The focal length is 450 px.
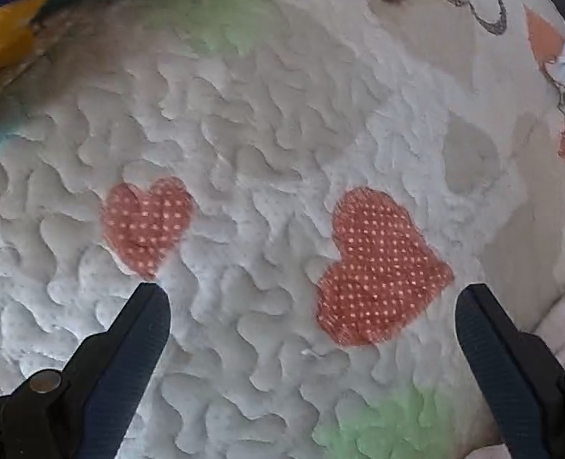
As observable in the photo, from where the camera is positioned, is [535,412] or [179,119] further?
[179,119]

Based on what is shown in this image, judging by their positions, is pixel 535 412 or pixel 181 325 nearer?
pixel 535 412

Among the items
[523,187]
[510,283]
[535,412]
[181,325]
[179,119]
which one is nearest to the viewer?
[535,412]

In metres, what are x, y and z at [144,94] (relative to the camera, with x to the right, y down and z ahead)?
(-0.070, -0.066, 0.208)

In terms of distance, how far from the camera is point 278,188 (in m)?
0.228

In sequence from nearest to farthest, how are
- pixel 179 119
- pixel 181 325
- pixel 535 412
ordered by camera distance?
pixel 535 412 → pixel 181 325 → pixel 179 119

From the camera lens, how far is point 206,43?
22.9cm

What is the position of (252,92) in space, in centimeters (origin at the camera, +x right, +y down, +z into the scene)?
(-1.7, -7.3, 23.3)

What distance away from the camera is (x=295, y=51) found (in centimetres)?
25.3

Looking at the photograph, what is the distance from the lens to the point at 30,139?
181 millimetres

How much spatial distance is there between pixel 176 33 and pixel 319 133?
99 millimetres

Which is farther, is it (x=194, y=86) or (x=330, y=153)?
(x=330, y=153)

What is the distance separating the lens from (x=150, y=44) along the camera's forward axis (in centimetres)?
21.6

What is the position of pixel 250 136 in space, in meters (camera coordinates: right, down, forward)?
(-0.017, -0.048, 0.227)

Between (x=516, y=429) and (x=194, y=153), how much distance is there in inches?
7.14

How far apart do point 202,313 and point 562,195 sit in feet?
1.078

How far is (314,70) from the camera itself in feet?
0.840

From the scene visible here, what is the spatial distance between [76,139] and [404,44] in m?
0.236

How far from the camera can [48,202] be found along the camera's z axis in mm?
179

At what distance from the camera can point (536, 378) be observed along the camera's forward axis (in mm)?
73

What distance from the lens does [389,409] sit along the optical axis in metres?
0.218

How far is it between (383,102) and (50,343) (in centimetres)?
23.6

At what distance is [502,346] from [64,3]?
24.6 centimetres
